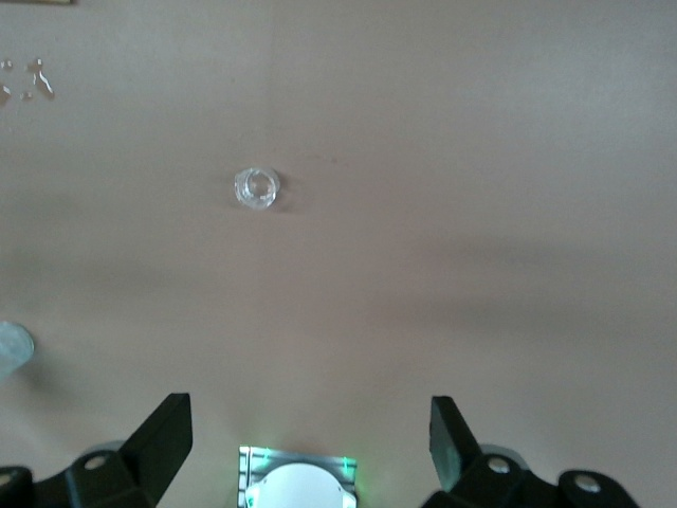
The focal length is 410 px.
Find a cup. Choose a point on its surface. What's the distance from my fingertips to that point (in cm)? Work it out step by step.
Where the fingertips would meet: at (314, 404), depth: about 16.4 cm
Cup: at (256, 189), depth: about 54.3 cm
Forward = object depth - fingertip depth = 54.3 - 16.4 = 37.9 cm
Right of the fingertips: about -10.1 cm
Down from the fingertips: about -14.7 cm
Total distance = sqrt(forward^2 + right^2 + down^2) = sqrt(37.9^2 + (-10.1)^2 + (-14.7)^2) = 41.9 cm
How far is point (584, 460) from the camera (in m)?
0.661
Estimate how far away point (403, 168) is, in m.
0.530
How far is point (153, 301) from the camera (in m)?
0.598
